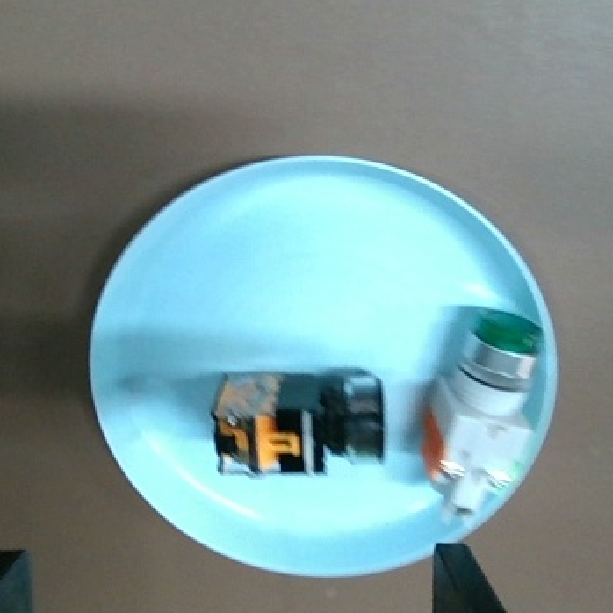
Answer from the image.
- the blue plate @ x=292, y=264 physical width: 185 mm.
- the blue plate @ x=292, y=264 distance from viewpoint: 269 mm.
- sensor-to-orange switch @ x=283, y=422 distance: 257 mm.
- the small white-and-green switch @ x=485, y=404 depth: 253 mm.
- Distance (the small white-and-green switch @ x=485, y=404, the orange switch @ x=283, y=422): 76 mm.
